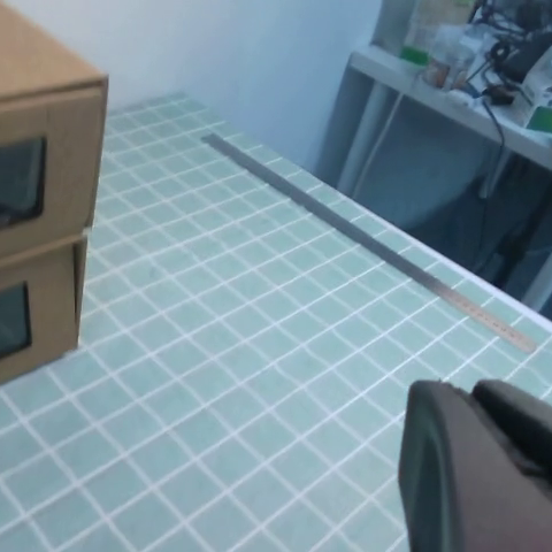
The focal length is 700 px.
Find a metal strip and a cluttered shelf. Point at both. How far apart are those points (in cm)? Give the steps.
Metal strip: pixel (374, 240), depth ≈ 86.7 cm
Cluttered shelf: pixel (476, 81), depth ≈ 128.0 cm
Offset across the image ≈ 42.4 cm
Depth offset = 128.0 - 86.7 = 41.3 cm
Total distance = √(offset across the image² + depth offset²) = √(42.4² + 41.3²) = 59.2 cm
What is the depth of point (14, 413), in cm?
60.3
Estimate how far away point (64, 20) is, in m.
0.870
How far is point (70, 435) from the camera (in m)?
0.593
